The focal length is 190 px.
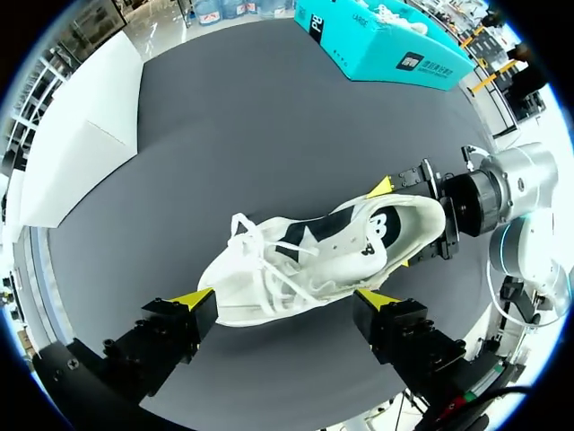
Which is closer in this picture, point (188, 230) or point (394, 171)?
point (188, 230)

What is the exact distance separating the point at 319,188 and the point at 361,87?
230mm

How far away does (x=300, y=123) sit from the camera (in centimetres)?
25.7

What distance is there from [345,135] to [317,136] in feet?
0.150

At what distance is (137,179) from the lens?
23.3 centimetres

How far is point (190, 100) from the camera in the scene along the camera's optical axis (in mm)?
248

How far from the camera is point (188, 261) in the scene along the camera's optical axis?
233 mm

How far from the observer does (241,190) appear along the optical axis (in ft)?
0.802

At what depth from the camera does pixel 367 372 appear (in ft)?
0.782

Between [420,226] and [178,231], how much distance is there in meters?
0.307

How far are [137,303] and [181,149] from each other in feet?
0.860

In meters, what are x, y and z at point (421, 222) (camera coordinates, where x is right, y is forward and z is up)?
(0.153, 0.174, -0.002)

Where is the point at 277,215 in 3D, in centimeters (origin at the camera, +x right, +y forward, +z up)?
(-1.0, 24.6, 0.7)

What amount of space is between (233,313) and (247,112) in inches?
10.89

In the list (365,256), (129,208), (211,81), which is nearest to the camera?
(365,256)

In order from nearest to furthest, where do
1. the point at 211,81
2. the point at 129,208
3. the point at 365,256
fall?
the point at 365,256, the point at 129,208, the point at 211,81

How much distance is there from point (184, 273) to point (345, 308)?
9.26 inches

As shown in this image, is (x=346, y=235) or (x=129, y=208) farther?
(x=129, y=208)

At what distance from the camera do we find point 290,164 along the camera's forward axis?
0.825 feet

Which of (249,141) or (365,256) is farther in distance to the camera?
(249,141)

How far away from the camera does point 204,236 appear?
237 millimetres

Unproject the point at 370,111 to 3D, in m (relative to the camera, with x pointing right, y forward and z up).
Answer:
(0.150, 0.269, 0.190)

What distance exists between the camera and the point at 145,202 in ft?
0.763
